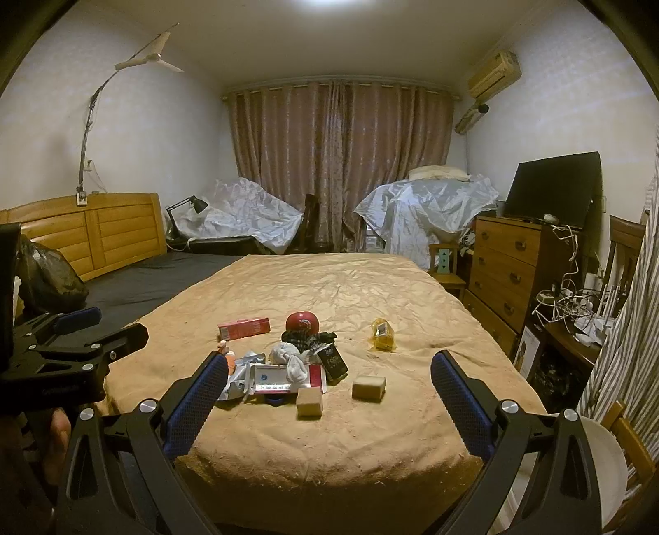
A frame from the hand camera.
Between the spot at pixel (418,481) and the spot at pixel (248,227), the one that comes first in depth is the spot at pixel (418,481).
The distance from the camera to the spot at pixel (295,83) is 8.1 ft.
The distance separating the spot at pixel (533,170) and the spot at pixel (248,227) is roughly 8.6 ft.
The spot at pixel (138,134) has a depth from the camera of 4.5 ft.
From the lens, the spot at pixel (485,135) is about 6.8 ft away.
